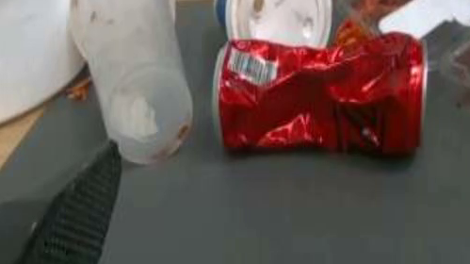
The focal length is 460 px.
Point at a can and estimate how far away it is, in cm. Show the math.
Location: (322, 96)
Edges: (218, 95), (424, 95)
Span in the image = 424 - 218 = 206 px
Physical span ~ 12.6 cm
Depth = focal length * physical span / span in the image = 460 * 12.6 / 206 = 28.1 cm
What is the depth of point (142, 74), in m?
0.296
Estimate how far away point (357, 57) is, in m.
0.291
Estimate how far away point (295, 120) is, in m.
0.306
